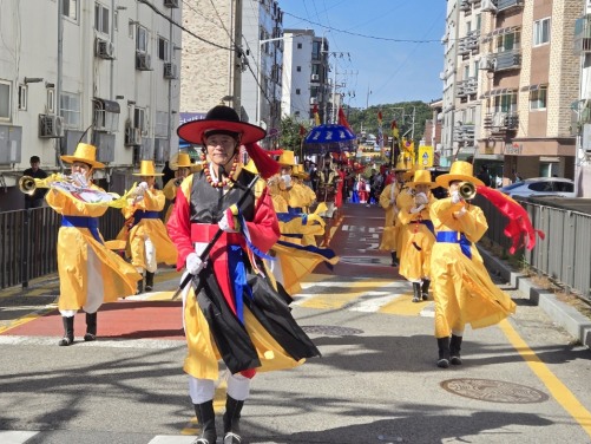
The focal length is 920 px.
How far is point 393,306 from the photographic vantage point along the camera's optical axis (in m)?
12.3

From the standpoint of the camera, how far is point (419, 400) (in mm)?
7036

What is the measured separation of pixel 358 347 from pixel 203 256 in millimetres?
3880

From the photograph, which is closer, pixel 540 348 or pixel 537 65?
pixel 540 348

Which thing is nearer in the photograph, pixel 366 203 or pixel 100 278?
pixel 100 278

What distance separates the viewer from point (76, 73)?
974 inches

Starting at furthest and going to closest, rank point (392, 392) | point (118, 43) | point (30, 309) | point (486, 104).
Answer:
1. point (486, 104)
2. point (118, 43)
3. point (30, 309)
4. point (392, 392)

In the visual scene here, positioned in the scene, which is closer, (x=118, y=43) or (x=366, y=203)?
(x=118, y=43)

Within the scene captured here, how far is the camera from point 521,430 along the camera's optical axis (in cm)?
631

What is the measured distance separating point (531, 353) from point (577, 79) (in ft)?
121

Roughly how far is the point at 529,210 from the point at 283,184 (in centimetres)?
428

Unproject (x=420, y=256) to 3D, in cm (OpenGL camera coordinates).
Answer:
(172, -48, -1267)

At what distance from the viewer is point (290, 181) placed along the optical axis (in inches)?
637

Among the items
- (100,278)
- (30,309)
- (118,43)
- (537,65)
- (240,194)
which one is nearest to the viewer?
(240,194)

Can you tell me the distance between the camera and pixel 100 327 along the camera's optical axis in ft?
32.6

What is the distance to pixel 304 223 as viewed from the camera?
409 inches

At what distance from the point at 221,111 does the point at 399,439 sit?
2.39 metres

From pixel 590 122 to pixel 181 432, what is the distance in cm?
2889

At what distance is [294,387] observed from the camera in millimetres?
7301

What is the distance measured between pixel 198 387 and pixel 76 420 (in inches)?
42.0

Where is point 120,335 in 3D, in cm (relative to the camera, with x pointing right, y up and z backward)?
(-179, -117, -942)

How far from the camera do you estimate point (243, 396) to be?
18.5 feet

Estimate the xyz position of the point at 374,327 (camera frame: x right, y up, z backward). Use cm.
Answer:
(90, -120, -1048)
